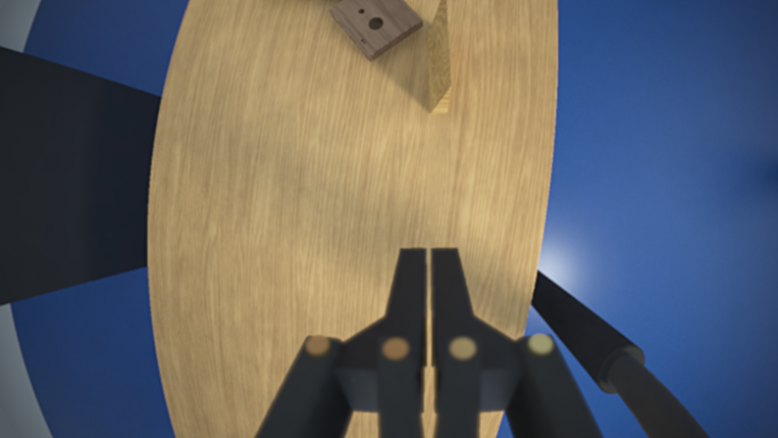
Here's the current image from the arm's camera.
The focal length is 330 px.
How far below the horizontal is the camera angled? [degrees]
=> 81 deg
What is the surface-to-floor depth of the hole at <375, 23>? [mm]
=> 17 mm
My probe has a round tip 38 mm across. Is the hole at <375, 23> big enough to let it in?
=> No
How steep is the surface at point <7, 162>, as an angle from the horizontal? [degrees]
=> 90 deg
